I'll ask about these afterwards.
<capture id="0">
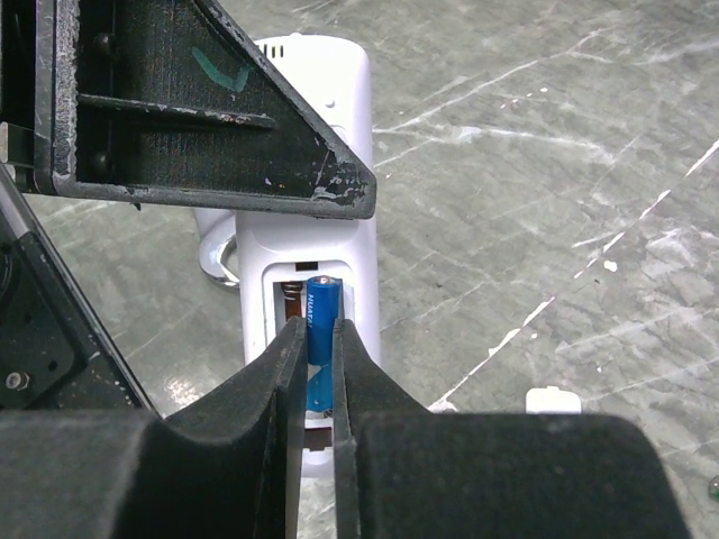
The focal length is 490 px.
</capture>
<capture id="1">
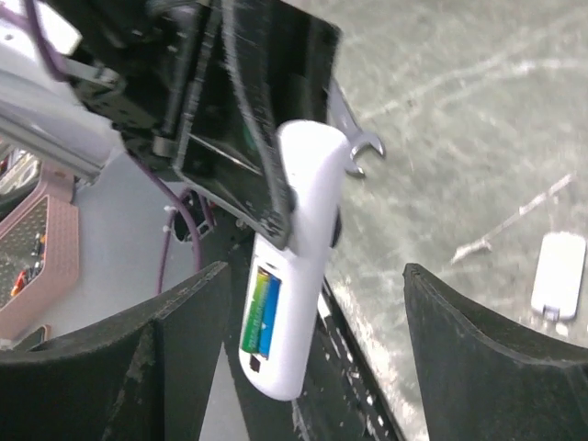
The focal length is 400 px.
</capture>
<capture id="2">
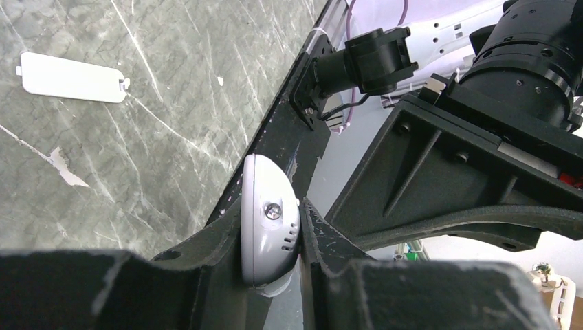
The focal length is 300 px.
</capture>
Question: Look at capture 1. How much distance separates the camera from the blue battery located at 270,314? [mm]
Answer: 198 millimetres

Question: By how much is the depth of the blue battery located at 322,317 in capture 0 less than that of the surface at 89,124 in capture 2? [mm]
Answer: 72 millimetres

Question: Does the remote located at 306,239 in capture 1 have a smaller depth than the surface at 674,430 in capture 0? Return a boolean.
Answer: true

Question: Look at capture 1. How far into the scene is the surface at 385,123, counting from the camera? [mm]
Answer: 411 millimetres

